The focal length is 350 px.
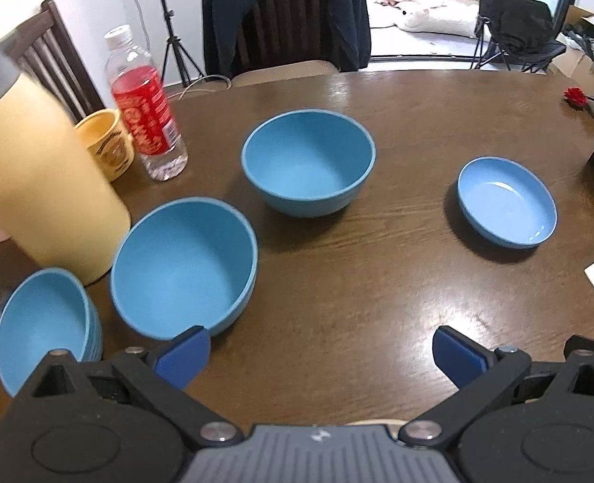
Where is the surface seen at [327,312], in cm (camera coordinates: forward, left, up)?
(35.4, -3.1, -7.3)

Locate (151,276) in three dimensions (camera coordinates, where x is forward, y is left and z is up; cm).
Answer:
(35.9, 16.0, -3.7)

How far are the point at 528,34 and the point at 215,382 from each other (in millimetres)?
2226

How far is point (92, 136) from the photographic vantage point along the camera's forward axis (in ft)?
1.58

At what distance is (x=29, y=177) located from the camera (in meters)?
0.26

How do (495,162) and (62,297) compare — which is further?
(495,162)

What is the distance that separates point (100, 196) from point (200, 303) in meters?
0.17

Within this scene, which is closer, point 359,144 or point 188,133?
point 359,144

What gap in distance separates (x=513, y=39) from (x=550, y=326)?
1.90 m

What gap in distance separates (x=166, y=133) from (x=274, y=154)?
0.15m

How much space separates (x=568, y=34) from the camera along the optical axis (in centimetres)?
155.3

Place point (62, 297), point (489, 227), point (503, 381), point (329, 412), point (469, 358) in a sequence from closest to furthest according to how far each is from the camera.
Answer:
point (503, 381) → point (469, 358) → point (329, 412) → point (62, 297) → point (489, 227)

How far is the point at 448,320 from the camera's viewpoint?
33.5cm

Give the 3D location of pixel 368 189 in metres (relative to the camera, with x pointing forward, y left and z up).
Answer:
(0.437, -0.091, 0.066)

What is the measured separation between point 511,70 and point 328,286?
6.782 ft

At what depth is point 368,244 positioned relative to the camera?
394 mm

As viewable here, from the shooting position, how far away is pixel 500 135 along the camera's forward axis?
1.597 ft

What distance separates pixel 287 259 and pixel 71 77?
957 millimetres

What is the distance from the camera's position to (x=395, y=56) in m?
2.02

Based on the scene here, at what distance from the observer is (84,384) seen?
0.236 ft

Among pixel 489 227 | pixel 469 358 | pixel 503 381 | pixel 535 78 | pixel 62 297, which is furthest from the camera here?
pixel 535 78

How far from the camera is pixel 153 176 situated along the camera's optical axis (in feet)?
1.56
